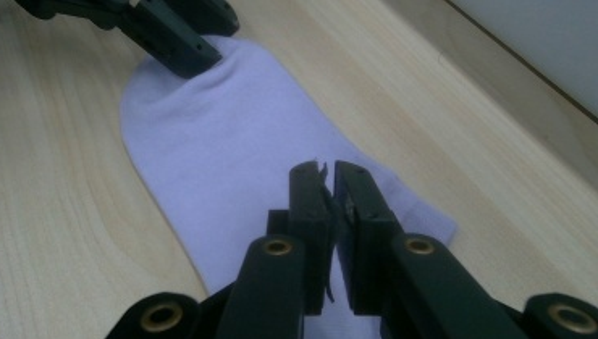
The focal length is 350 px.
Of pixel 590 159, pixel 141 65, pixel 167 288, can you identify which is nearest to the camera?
pixel 167 288

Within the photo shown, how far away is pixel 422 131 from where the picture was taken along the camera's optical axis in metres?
0.166

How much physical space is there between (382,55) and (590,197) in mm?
114

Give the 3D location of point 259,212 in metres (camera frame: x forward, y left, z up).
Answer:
(0.147, 0.017, -0.018)

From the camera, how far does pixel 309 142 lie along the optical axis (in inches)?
6.39

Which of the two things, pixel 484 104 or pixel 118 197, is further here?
pixel 484 104

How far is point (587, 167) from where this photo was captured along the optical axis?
0.158 meters

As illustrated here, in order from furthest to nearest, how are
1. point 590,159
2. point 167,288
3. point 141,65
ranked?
point 141,65 > point 590,159 > point 167,288

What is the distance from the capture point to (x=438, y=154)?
0.525 feet

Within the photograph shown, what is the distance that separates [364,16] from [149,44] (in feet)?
0.385

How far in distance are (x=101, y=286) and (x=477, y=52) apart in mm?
210

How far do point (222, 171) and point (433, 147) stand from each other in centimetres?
9.7

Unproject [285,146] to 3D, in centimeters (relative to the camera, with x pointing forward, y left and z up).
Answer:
(16.2, 0.6, 1.1)

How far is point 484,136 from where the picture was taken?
16.5cm

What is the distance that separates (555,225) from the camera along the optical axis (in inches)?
5.73

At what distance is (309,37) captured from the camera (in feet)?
0.632

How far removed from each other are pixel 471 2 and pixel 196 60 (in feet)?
0.487

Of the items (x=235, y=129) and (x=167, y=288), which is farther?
(x=235, y=129)

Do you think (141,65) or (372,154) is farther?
(141,65)

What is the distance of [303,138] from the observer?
16.3 cm

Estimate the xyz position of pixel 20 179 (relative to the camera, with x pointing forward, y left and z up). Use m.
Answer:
(0.152, 0.123, -0.005)

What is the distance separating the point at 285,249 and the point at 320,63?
0.139 m

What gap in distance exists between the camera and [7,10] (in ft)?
0.656
